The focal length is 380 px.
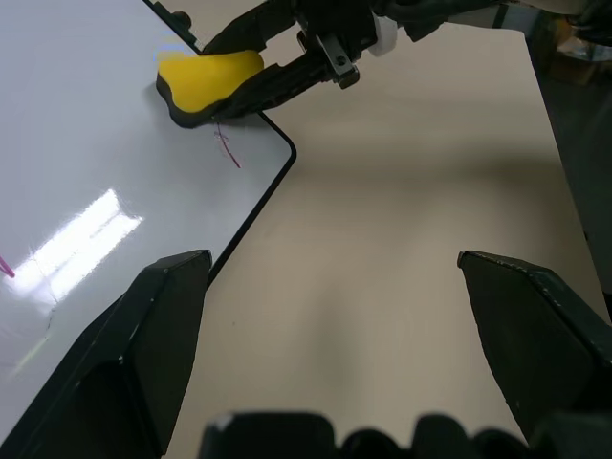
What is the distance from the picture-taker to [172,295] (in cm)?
7.5

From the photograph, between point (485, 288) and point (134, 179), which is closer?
point (485, 288)

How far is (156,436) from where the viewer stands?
0.066 m

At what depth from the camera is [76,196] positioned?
6.50 inches

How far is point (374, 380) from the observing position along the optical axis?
165 millimetres

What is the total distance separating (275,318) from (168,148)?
0.108 meters

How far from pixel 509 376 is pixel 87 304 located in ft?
0.491

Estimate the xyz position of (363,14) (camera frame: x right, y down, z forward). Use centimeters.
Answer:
(3.1, -11.7, 20.1)

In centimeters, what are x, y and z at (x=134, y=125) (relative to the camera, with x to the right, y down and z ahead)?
(-9.0, -5.6, 19.8)

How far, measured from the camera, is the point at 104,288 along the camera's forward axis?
15.8 cm

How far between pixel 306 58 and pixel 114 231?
13.7 centimetres

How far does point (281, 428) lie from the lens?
1.93 inches

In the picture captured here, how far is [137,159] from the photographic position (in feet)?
0.626

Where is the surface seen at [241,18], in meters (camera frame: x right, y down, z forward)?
(-0.038, -0.127, 0.222)

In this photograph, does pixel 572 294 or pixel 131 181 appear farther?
pixel 131 181

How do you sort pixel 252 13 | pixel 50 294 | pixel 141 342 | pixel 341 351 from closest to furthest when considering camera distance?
pixel 141 342 < pixel 50 294 < pixel 341 351 < pixel 252 13

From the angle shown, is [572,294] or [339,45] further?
[339,45]

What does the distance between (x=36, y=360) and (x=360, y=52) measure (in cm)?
21.3

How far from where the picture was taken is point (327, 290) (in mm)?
198

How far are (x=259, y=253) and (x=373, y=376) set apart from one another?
8.8cm

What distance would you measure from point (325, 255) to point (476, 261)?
0.123m

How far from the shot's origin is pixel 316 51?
0.683 feet

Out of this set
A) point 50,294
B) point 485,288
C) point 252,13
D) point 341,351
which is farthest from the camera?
point 252,13
